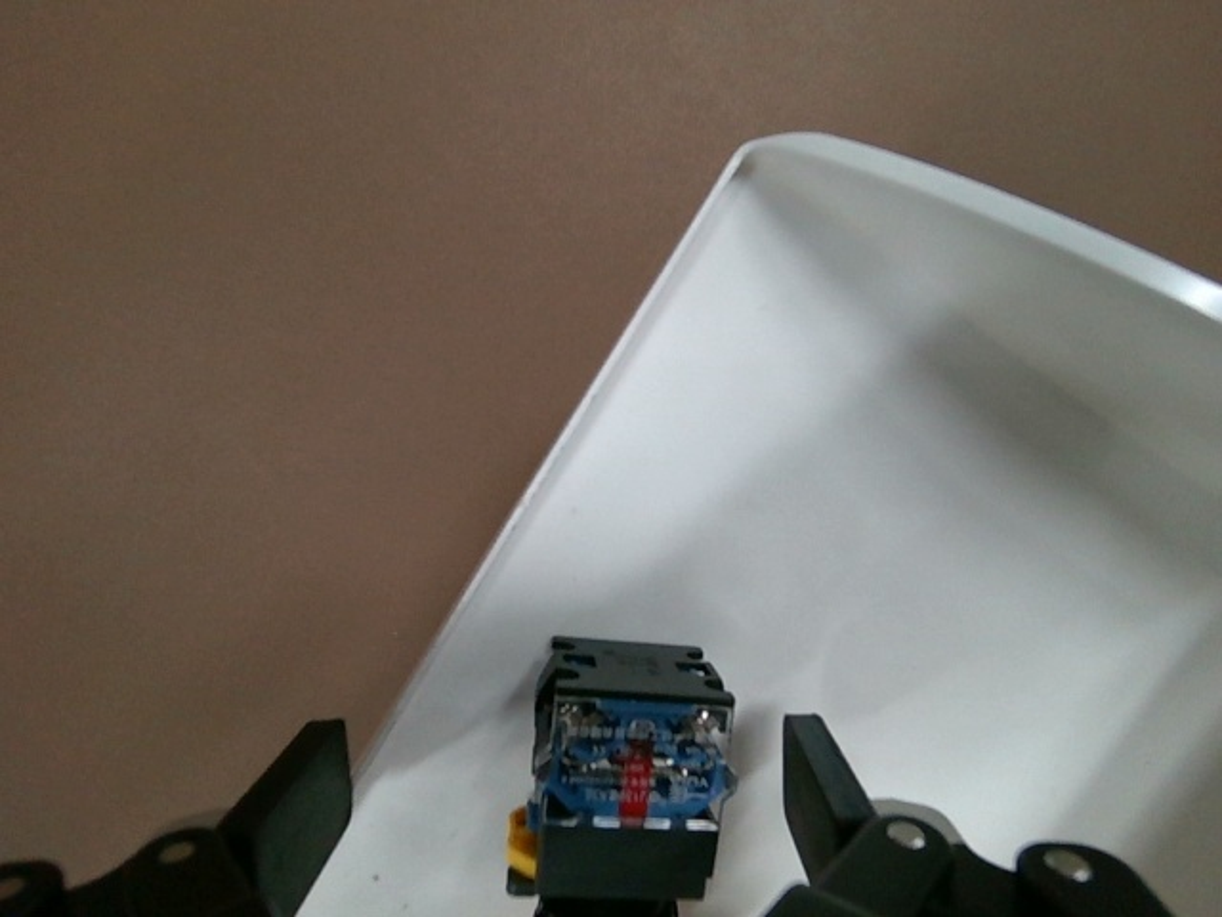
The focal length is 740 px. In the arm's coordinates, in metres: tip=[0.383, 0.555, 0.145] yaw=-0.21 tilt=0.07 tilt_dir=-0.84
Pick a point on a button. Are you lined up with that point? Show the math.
Button: pixel (632, 749)
Going straight down, the gripper lands at: (567, 730)
Offset right in the image ≈ 0.012 m
Offset up in the image ≈ 0.012 m (as if seen from straight overhead; perspective puts the point's pixel below the landing spot)
Image right, in the arm's axes = (cos(yaw), sin(yaw)) = (cos(-0.21), sin(-0.21)) = (0.978, -0.208)
Image up, in the arm's axes = (-sin(yaw), cos(yaw)) = (0.208, 0.978)
Move = offset right * image right + offset up * image up = 0.012 * (0.978, -0.208) + 0.012 * (0.208, 0.978) = (0.014, 0.009) m
New position = tip + move = (0.383, 0.555) + (0.014, 0.009) = (0.397, 0.564) m
Distance to move = sqrt(0.014^2 + 0.009^2) = 0.017 m
Lined up (within 0.02 m)? 0.017 < 0.02, so yes
